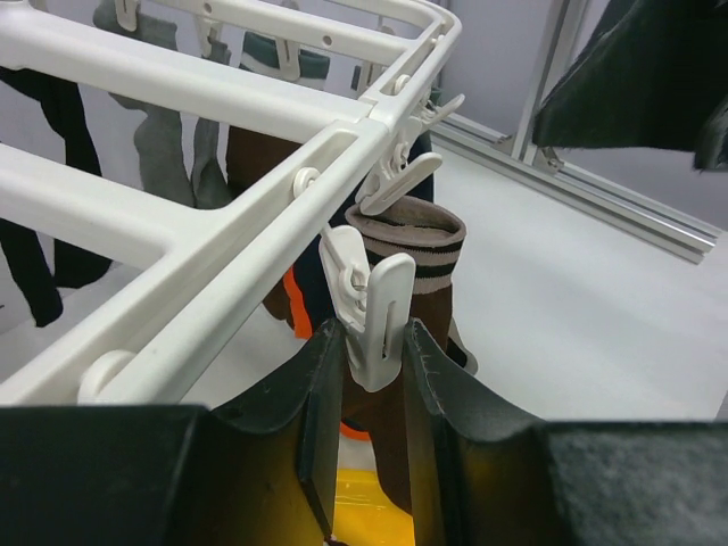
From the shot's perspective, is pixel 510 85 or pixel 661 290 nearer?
pixel 661 290

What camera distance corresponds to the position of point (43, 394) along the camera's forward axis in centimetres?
7.7

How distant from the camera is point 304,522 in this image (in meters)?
0.075

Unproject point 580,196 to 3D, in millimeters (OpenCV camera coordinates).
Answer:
(337, -124, 705)

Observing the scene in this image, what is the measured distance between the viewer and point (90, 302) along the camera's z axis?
0.599m

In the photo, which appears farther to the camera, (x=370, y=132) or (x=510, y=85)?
(x=510, y=85)

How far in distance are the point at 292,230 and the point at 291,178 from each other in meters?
0.023

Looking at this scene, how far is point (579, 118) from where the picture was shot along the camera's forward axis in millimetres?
163

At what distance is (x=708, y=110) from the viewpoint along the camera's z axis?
0.579 feet

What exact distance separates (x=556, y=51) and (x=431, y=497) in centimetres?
69.3

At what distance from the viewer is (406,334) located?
127 mm

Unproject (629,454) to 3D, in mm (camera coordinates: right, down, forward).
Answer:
(19, 13, 32)

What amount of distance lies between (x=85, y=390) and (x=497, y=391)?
485 mm

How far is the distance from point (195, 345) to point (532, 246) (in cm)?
63.4

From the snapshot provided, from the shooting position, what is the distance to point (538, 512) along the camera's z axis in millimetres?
36

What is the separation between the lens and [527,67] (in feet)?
2.621

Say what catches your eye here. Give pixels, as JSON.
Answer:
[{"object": "white clip", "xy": [366, 290]}, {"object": "white hanger", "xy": [217, 243]}, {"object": "black sock", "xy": [25, 267]}, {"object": "brown sock", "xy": [404, 243]}]

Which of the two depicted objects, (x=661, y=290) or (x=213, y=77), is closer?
(x=213, y=77)
